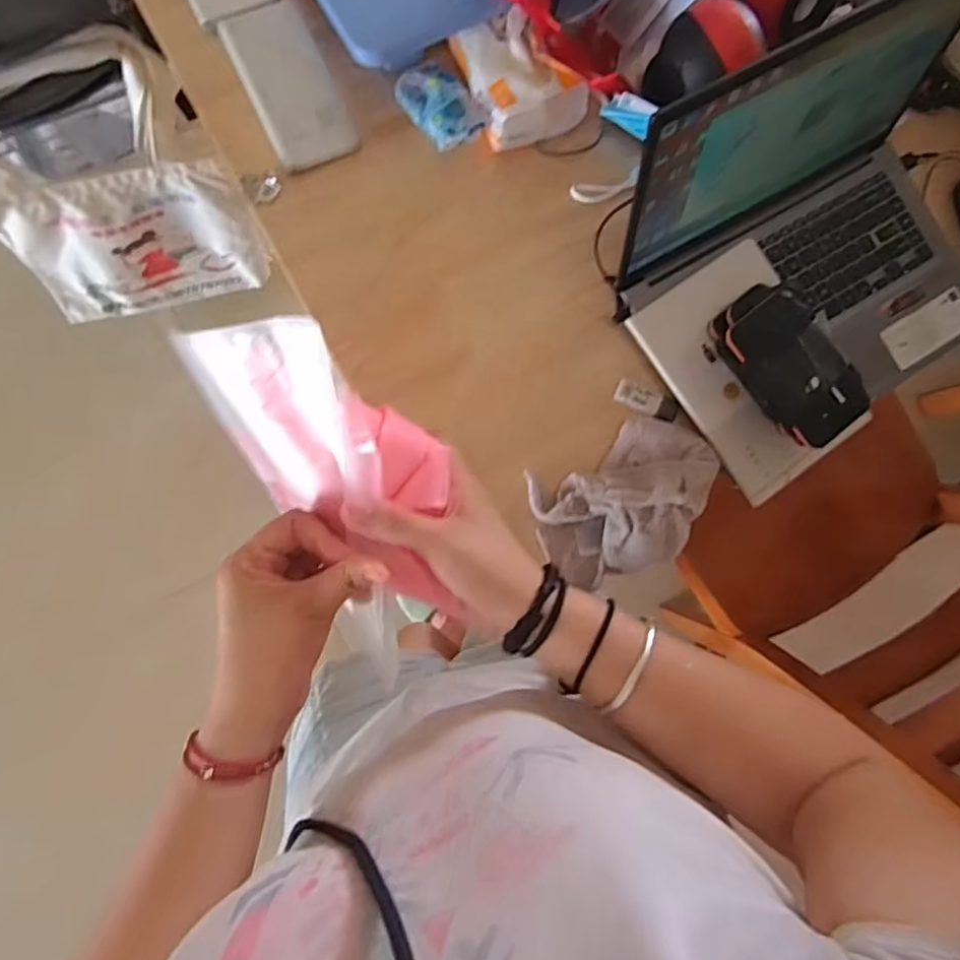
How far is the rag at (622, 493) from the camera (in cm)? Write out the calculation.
Edges: (542, 549), (716, 455)
True size ≈ 17.8 cm
Size in the image = √((716 - 542)² + (549 - 455)²) = 198 px
Focal length ≈ 640 px
Depth = focal length × true size / size in the image = 640 × 17.8 / 198 = 57.5 cm
